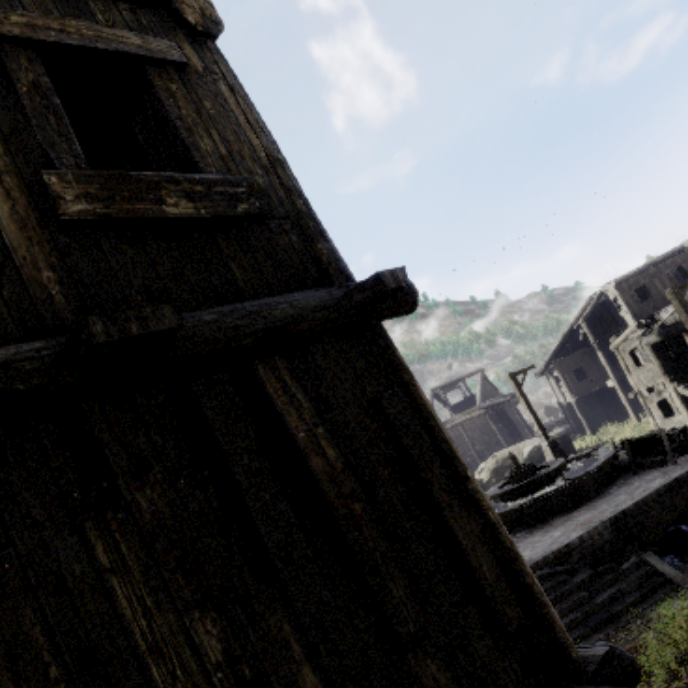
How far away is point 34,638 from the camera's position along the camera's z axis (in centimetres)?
206

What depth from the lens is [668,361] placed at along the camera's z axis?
30.1 metres

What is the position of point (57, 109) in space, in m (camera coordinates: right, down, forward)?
(-1.62, -1.31, 3.31)

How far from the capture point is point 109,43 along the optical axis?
3722 mm

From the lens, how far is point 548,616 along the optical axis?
12.3ft

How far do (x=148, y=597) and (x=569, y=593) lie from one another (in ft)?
46.9

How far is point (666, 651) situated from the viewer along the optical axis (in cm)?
1124

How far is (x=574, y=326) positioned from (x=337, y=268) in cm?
4301

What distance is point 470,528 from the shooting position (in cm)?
369

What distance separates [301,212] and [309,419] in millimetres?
1615

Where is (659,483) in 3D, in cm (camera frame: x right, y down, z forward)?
(883, 399, 1744)

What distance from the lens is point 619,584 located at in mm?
14430

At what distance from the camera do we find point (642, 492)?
56.6ft

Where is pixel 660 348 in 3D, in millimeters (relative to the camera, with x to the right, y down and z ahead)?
(15216, 330, 30264)

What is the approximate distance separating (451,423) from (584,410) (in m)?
9.87

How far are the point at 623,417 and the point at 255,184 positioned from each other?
4622 centimetres

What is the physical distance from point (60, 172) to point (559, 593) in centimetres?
1464

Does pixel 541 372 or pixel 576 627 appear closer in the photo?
pixel 576 627

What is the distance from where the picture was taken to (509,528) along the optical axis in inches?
772
